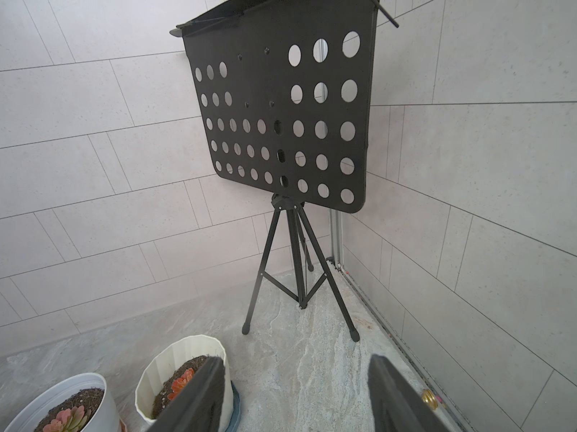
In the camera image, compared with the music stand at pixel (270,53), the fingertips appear lower.
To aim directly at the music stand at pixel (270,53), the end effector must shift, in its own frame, up.
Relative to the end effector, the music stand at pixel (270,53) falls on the left.
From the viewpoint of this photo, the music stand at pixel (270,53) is 35 cm away.
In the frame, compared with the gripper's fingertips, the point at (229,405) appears lower.
